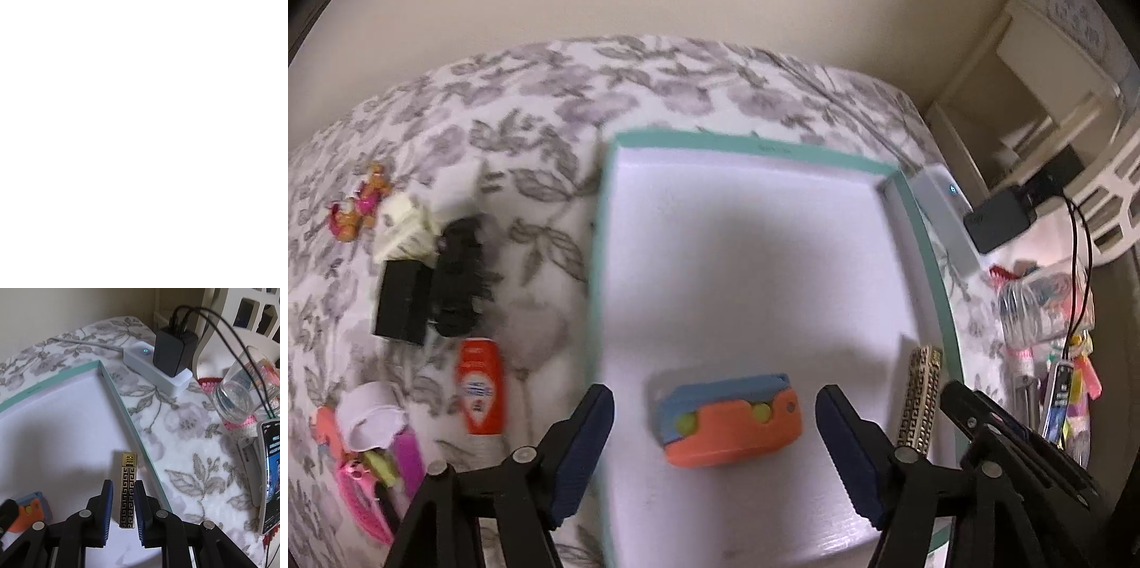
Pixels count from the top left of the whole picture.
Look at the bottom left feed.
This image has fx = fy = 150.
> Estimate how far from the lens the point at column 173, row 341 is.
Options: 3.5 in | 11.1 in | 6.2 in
6.2 in
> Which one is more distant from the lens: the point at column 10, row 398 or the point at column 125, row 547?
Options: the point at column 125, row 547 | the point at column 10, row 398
the point at column 10, row 398
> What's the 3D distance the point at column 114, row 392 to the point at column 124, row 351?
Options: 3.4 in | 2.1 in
3.4 in
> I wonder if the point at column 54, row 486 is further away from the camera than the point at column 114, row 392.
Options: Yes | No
No
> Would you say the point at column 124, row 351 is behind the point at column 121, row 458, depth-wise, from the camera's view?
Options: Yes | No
Yes
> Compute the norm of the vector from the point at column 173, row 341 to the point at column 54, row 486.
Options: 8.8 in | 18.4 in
8.8 in
